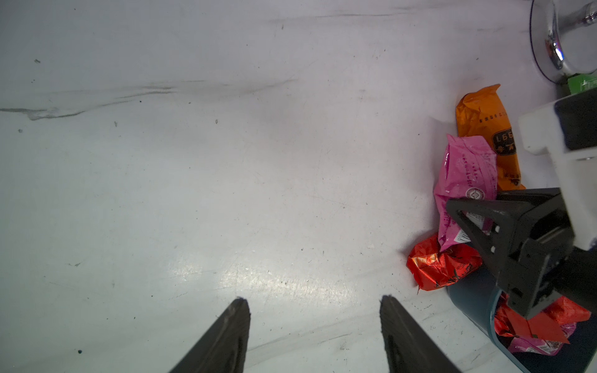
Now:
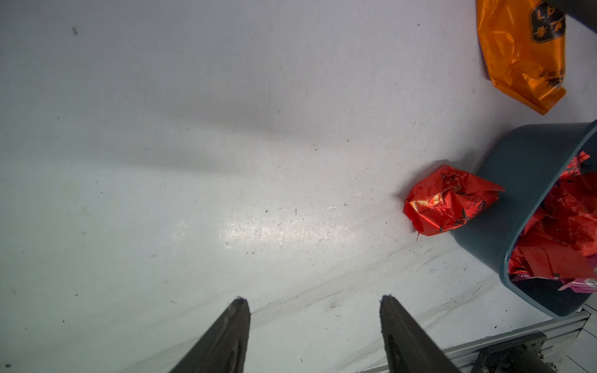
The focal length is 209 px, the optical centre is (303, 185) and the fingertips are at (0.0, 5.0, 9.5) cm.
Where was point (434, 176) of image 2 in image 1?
[431, 239]
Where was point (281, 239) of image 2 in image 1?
[308, 274]
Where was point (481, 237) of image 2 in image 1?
[472, 298]
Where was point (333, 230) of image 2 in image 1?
[349, 273]
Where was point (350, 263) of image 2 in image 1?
[360, 307]
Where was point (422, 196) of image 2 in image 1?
[421, 254]
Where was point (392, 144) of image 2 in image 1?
[399, 210]
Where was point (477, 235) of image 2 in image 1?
[469, 296]
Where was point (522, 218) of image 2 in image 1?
[501, 282]
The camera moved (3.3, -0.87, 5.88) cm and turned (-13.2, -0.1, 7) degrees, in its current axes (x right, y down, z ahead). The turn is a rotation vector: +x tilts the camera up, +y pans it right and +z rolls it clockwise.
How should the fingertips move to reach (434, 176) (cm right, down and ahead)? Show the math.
Match in image 1: (431, 239)
Lens distortion: small
Without the rotation = (431, 239) rotated by (13.2, 0.1, -7) degrees = (431, 174)
Parallax in x = 431 − 434 = -3 px, too small to triangulate
Depth by eye ≈ 20.1 cm
Right of the camera = (x − centre x) × depth ÷ focal length = (434 − 303) × 20.1 ÷ 209 = 12.6 cm
Down from the camera = (y − centre y) × depth ÷ focal length = (176 − 185) × 20.1 ÷ 209 = -0.9 cm
From the fingertips = (right, down, depth) − fingertips = (12.6, -0.9, 20.1) − (0.0, 5.0, 9.5) = (12.6, -5.9, 10.6) cm
Between the fingers? no
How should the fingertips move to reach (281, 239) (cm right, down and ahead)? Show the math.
Match in image 1: (308, 274)
Lens distortion: small
Without the rotation = (308, 274) rotated by (13.2, 0.1, -7) degrees = (315, 220)
Parallax in x = 315 − 281 = 34 px
Pixels from centre = 315 − 303 = 12 px
Depth = (focal length × move right − pixels from centre × move ahead) ÷ parallax = (209 × 3.3 − 12 × 5.88) ÷ 34 = (689.7 − 70.56) ÷ 34 = 619.14 ÷ 34 = 18.2 cm
Right of the camera ≈ -1.9 cm
Down from the camera ≈ 4.4 cm
From the fingertips = (right, down, depth) − fingertips = (-1.9, 4.4, 18.2) − (0.0, 5.0, 9.5) = (-1.9, -0.6, 8.7) cm
Between the fingers? no
